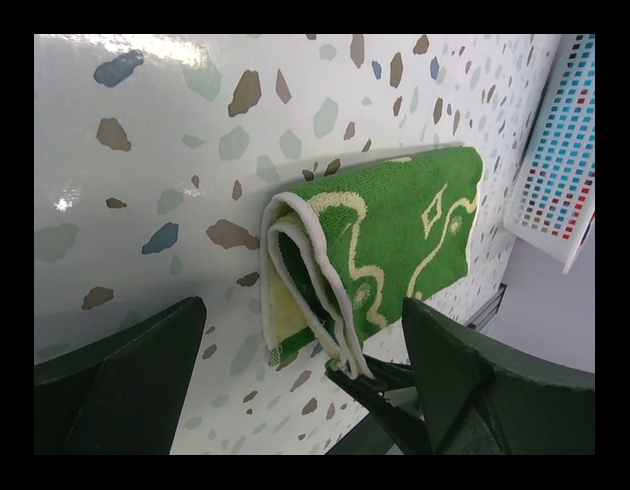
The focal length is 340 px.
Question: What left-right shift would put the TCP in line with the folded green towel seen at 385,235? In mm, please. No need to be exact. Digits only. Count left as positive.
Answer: -51

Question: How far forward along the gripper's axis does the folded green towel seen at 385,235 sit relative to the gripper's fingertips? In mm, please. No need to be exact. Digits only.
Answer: 73

